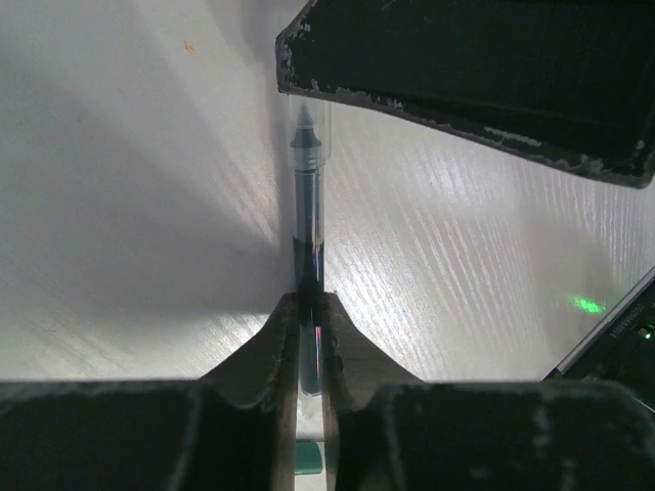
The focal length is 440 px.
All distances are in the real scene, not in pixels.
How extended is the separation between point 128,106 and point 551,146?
8.8 cm

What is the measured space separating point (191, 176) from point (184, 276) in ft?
0.10

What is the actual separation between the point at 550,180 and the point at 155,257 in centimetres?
17.6

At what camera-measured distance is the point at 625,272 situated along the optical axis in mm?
298

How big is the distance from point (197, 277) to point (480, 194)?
118 millimetres

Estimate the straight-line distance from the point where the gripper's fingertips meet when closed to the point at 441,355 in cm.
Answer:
9.9

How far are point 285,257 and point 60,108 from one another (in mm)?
74

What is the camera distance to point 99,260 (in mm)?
111

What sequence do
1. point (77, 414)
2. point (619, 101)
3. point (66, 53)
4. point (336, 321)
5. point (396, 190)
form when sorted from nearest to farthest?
point (77, 414) < point (619, 101) < point (66, 53) < point (336, 321) < point (396, 190)

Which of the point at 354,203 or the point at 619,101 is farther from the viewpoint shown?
the point at 354,203

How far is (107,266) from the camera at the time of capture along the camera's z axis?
0.11 meters

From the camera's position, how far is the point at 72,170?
0.10 metres

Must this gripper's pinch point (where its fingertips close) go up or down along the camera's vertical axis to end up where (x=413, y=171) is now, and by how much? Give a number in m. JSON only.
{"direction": "up", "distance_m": 0.044}

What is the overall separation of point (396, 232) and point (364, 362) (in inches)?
3.34

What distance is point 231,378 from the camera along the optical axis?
0.250 feet

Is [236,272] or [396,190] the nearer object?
[236,272]

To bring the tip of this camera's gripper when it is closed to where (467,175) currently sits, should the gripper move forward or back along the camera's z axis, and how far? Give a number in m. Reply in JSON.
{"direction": "forward", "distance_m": 0.023}

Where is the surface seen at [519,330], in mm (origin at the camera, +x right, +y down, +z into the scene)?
(108, 48, 250)

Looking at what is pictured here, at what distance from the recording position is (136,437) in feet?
0.10

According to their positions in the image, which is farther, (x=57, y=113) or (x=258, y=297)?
(x=258, y=297)

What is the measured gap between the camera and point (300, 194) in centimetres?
13.2

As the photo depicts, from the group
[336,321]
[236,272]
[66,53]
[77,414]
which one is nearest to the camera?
[77,414]

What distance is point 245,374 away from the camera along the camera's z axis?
79 mm

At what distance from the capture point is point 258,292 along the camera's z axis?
0.466 ft

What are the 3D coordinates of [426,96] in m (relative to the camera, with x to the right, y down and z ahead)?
(0.019, -0.028, 0.085)

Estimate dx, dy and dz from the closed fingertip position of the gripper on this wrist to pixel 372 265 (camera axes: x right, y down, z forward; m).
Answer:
(0.022, -0.011, 0.016)

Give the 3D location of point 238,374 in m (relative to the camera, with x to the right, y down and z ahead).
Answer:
(-0.016, 0.023, 0.079)
